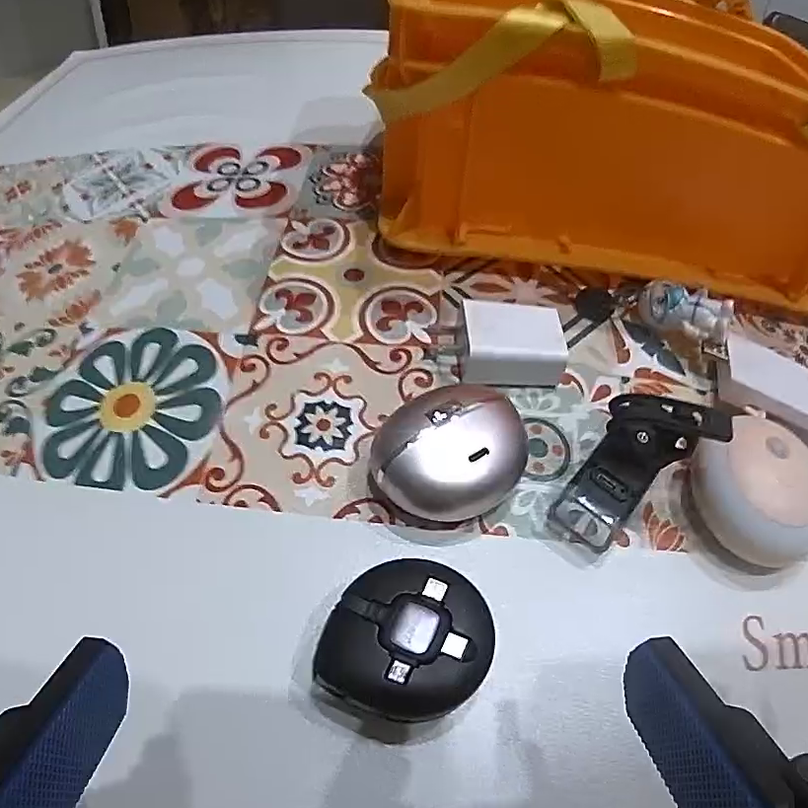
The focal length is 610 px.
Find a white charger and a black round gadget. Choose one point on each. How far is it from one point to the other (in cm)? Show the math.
White charger: at (506, 341), depth: about 25.8 cm
Black round gadget: at (407, 639), depth: about 18.5 cm
Offset in the image plane: about 11.9 cm
Depth offset = 25.8 - 18.5 = 7.3 cm
Straight-line distance = sqrt(offset in the image plane^2 + depth offset^2) = sqrt(11.9^2 + 7.3^2) = 14.0 cm
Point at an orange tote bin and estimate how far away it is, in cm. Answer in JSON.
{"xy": [571, 118], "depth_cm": 23.5}
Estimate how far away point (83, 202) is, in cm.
36.0
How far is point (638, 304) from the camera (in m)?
0.291
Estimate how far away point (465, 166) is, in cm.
26.7
